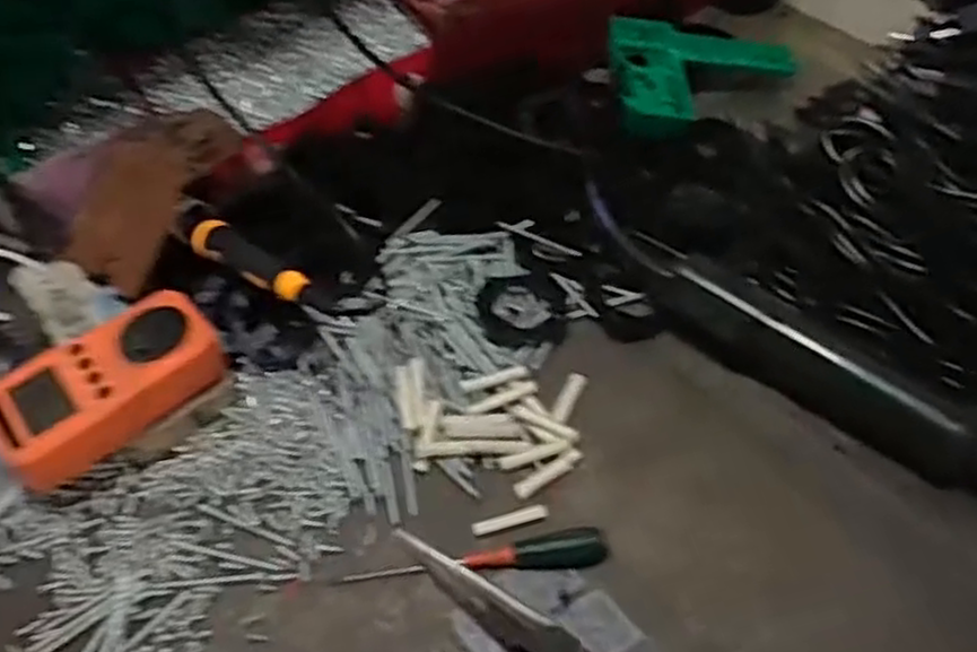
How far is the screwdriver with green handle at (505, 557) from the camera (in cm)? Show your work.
Edges: (343, 577), (605, 561)
Physical span ~ 13.9 cm
Apparent span = sqrt((605 - 343)**2 + (577 - 561)**2) = 262 px
Focal length ~ 850 px
Depth = focal length * physical span / apparent span = 850 * 13.9 / 262 = 45.1 cm
